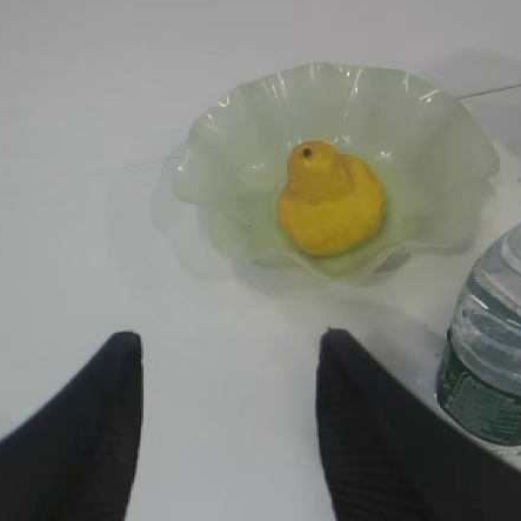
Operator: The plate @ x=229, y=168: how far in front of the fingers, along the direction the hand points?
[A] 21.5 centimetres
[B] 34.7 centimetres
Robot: B
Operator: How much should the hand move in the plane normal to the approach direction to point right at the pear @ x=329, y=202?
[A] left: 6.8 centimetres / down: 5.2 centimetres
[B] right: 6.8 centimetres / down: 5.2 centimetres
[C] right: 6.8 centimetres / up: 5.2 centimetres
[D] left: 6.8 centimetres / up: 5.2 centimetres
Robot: B
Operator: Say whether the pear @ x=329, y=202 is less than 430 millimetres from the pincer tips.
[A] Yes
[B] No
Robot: A
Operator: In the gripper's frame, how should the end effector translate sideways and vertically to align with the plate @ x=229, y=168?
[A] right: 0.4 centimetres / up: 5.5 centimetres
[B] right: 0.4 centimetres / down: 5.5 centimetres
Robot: B
